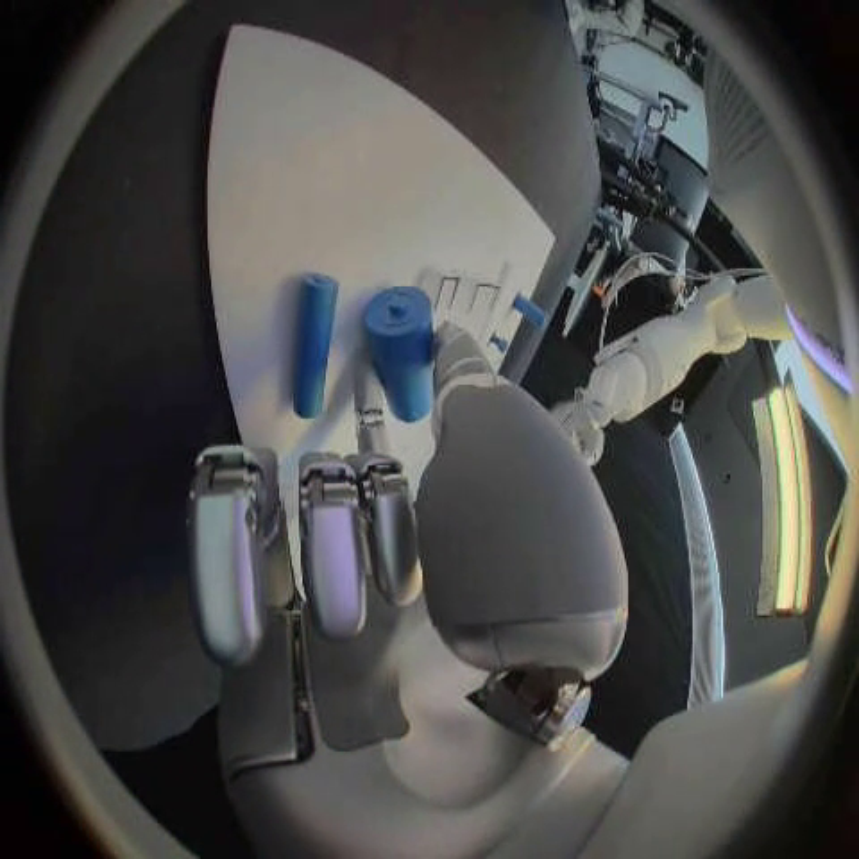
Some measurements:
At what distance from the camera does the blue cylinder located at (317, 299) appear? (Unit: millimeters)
Approx. 78 millimeters

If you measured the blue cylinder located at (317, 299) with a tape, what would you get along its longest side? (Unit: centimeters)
Approx. 4.9 centimeters

